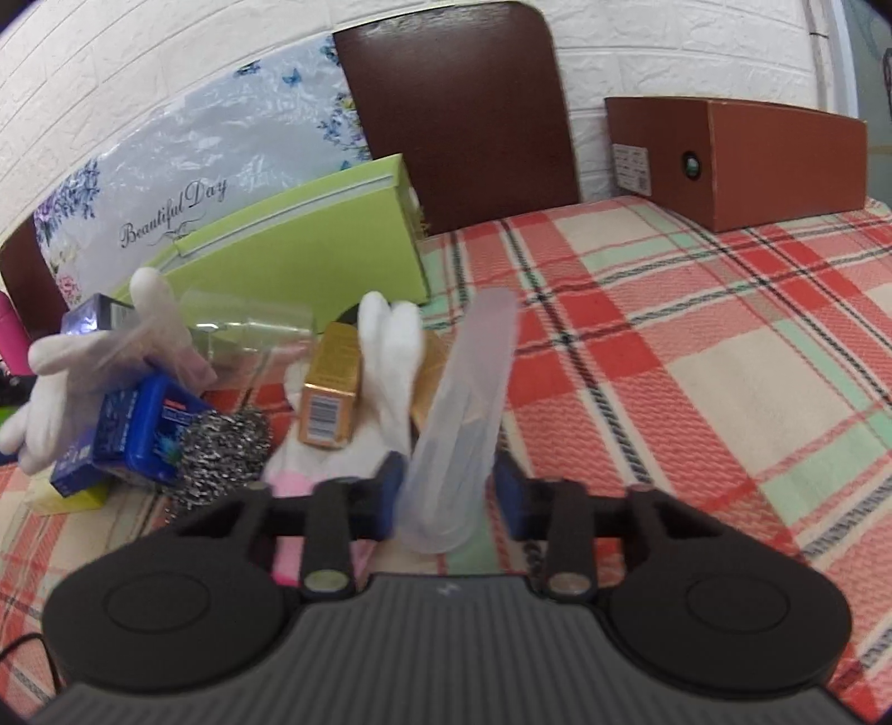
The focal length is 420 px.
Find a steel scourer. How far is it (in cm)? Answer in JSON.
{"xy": [223, 446], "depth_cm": 17.1}
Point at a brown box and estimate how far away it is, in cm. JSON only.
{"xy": [742, 162], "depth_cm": 24.1}
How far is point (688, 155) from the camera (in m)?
0.270
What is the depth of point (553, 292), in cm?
26.7
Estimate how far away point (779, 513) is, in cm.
11.0
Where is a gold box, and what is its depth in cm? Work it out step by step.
Location: (332, 385)
Opposite edges: (304, 381), (360, 390)
Size in pixels = sqrt((360 - 304)**2 + (390 - 381)**2) = 57 px
Real size ~ 2.6 cm
Distance = focal length * real size / size in pixels = 420 * 2.6 / 57 = 19.2 cm
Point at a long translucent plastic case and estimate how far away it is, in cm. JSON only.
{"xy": [463, 419], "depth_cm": 14.1}
